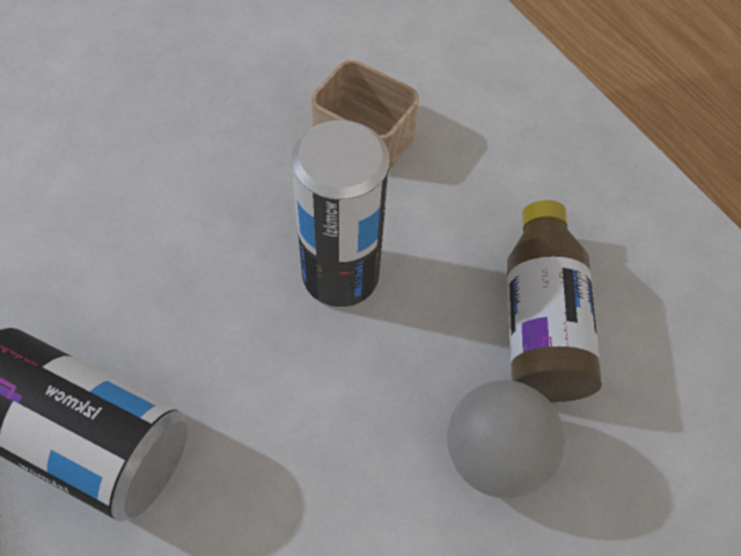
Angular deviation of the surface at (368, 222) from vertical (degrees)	0 deg
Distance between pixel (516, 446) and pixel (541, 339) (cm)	7 cm
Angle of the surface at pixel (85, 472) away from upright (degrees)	49 deg
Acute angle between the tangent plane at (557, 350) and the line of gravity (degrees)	79 deg
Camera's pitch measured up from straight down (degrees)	29 deg
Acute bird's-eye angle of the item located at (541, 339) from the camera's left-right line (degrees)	87 deg
